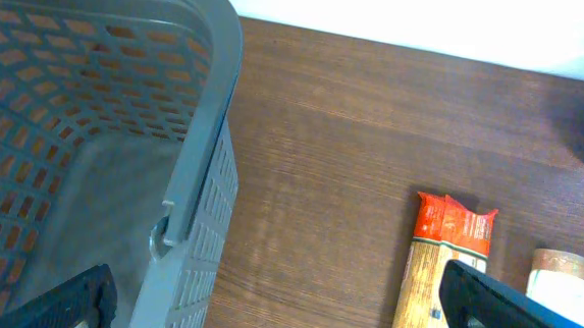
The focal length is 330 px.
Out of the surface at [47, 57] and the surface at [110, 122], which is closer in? surface at [47, 57]
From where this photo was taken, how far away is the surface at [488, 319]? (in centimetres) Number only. 7.4
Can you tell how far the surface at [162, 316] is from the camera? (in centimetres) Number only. 15.4
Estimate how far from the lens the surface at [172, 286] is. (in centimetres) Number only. 15.9
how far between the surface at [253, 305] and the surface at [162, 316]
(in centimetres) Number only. 27.4
